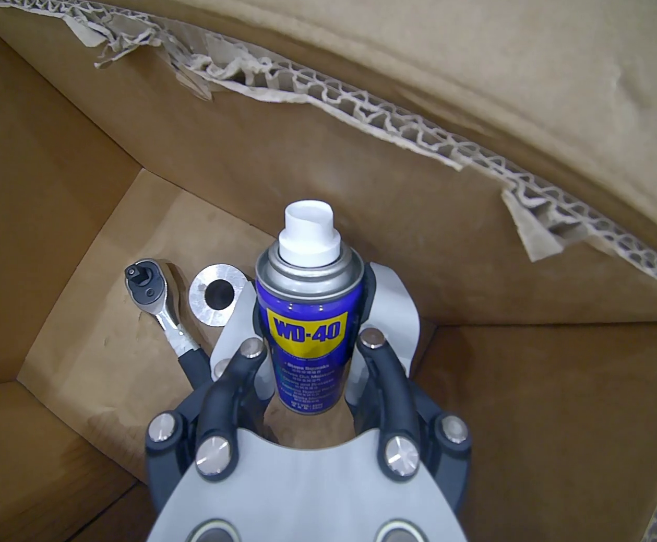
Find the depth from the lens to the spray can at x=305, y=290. about 8.3 centimetres
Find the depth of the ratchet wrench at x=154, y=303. about 17.2 centimetres
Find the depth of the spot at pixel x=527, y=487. about 7.9 centimetres
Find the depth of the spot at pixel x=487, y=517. about 8.6 centimetres
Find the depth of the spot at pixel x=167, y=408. about 18.0 centimetres
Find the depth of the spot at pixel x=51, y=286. about 18.4 centimetres
